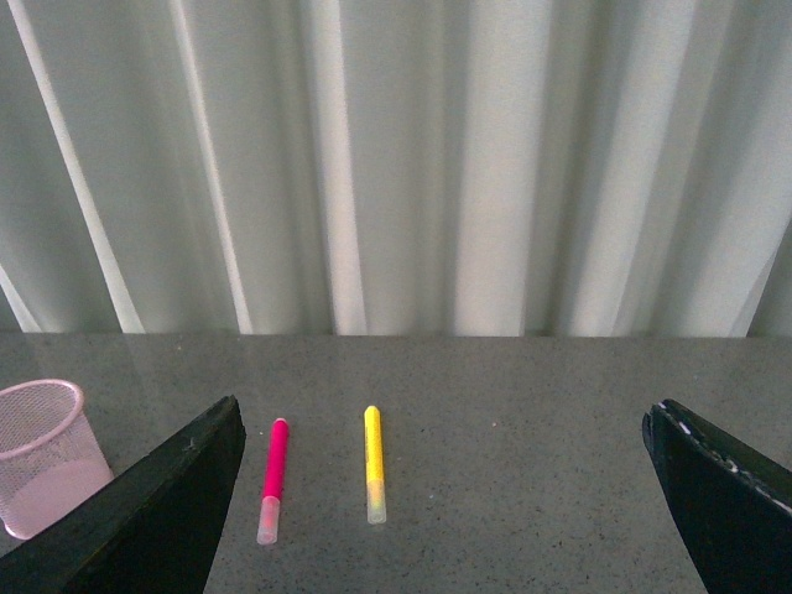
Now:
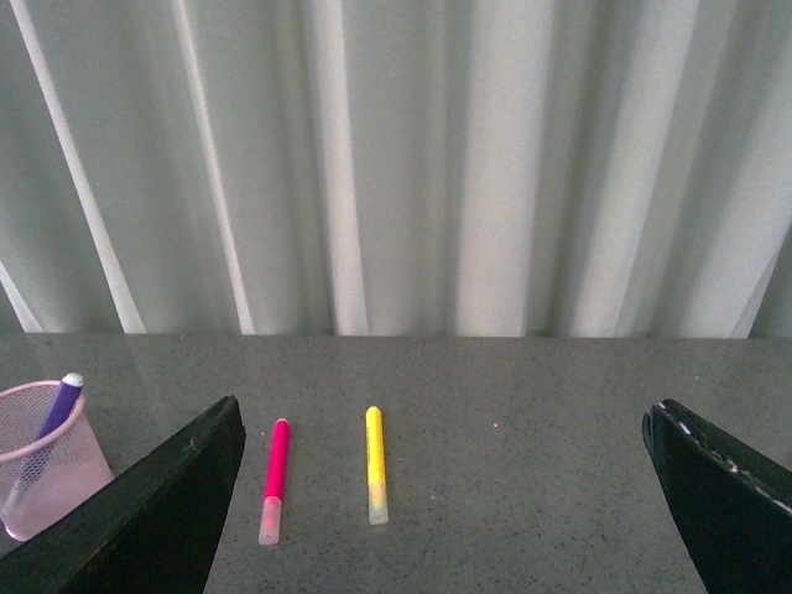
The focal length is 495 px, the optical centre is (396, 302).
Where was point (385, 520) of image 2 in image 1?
[383, 519]
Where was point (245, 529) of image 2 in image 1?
[244, 528]
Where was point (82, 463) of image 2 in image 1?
[81, 462]
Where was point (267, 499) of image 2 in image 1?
[266, 498]
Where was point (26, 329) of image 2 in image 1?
[25, 330]
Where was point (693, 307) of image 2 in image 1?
[692, 306]
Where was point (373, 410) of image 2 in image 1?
[371, 409]
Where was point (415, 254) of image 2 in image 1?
[413, 253]
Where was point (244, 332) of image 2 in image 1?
[242, 331]
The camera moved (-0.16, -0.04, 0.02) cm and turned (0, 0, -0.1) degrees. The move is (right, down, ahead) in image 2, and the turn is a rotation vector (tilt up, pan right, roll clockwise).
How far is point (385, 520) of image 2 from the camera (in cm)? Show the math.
In image 1: (383, 519)
Lens distortion: small
With the camera's turn undone = (383, 519) rotated by (0, 0, 0.1) degrees = (383, 519)
Shift in x = 383 - 385 = -2 px, too small to triangulate
Depth ≈ 40.3 cm
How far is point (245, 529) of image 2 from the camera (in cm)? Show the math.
In image 1: (244, 528)
Lens distortion: small
With the camera's turn undone = (244, 528) rotated by (0, 0, 0.1) degrees = (244, 528)
Shift in x = 244 - 245 = -1 px, too small to triangulate
Depth ≈ 40.0 cm
